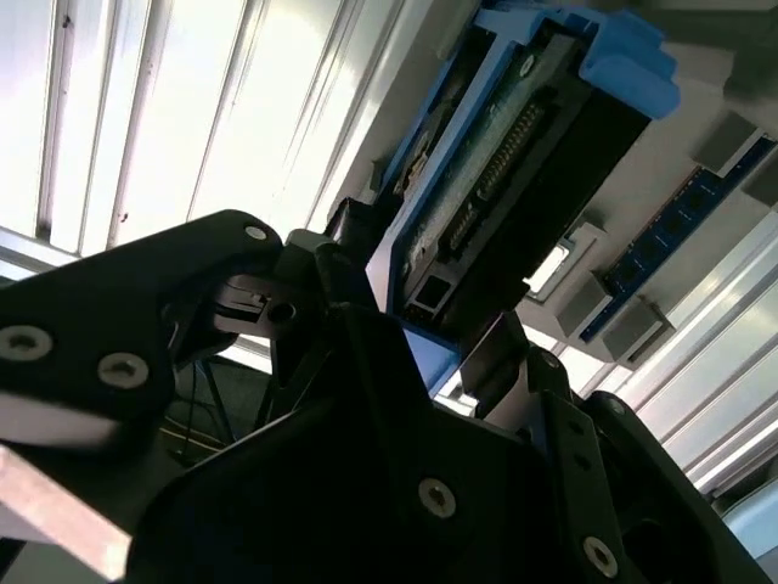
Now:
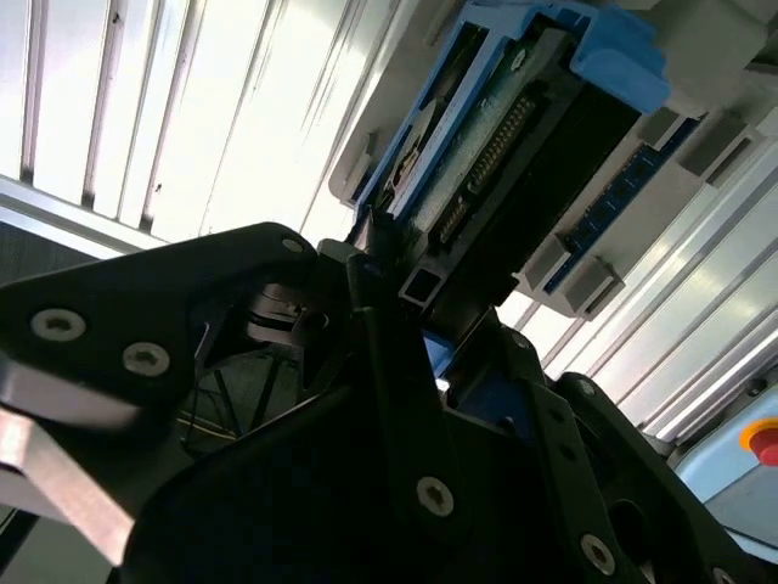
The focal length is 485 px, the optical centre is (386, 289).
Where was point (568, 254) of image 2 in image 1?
[609, 298]
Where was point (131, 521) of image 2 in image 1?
on the gripper
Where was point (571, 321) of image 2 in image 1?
[606, 364]
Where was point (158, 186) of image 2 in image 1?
[124, 216]
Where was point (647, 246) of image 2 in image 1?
[697, 281]
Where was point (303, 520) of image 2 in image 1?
on the gripper
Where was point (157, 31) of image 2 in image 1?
[114, 34]
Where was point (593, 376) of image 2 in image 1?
hidden
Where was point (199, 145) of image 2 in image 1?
[171, 169]
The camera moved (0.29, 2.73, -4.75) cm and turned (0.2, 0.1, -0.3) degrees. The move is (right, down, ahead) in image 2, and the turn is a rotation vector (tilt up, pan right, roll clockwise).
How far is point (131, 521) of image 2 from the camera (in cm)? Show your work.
Match in image 1: it moves with the camera, so can't triangulate
Depth by eye ≈ 5.7 cm
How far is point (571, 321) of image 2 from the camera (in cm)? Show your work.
Match in image 1: (606, 364)
Lens distortion: small
Without the rotation = (606, 364) rotated by (-0.2, -0.1, 0.3) degrees = (605, 367)
Parallax in y = 367 − 321 = 46 px
Pixels from centre = 367 − 289 = 78 px
Depth = (focal length × move down − pixels from centre × move ahead) ÷ parallax = (485 × 2.73 − 78 × (-4.75)) ÷ 46 = (1324.05 − (-370.5)) ÷ 46 = 1694.55 ÷ 46 = 36.8 cm
